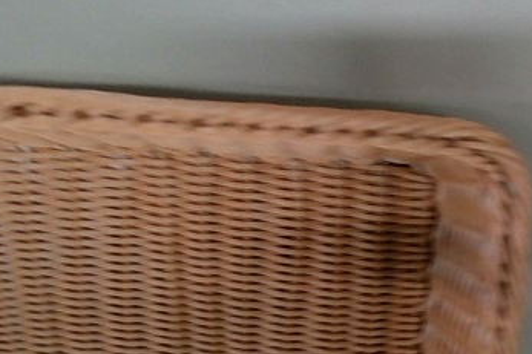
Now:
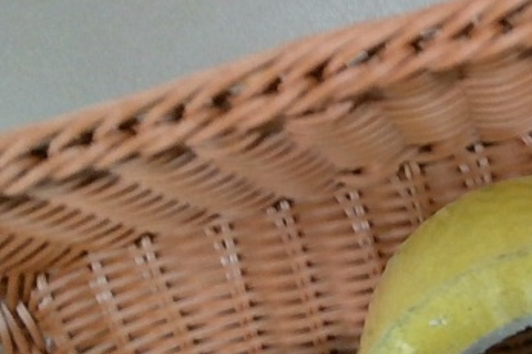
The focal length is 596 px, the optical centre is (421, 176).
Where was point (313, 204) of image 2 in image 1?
[86, 153]
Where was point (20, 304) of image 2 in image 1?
out of view
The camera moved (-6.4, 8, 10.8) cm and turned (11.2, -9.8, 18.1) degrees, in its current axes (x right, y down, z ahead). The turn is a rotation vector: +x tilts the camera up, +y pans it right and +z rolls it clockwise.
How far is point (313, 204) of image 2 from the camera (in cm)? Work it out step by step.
Match in image 1: (86, 153)
Lens distortion: small
Without the rotation = (86, 153) rotated by (-11.2, 9.8, -18.1) degrees = (228, 351)
Shift in y = 351 - 204 = 147 px
Pixels from centre = 351 - 176 = 175 px
Depth = (focal length * move down - pixels from centre * move ahead) / shift = (596 * 8 - 175 * 10.8) / 147 = (4768 - 1890) / 147 = 2878 / 147 = 19.6 cm
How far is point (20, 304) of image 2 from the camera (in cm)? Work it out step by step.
Match in image 1: out of view, so can't triangulate
Depth by eye: about 19.8 cm
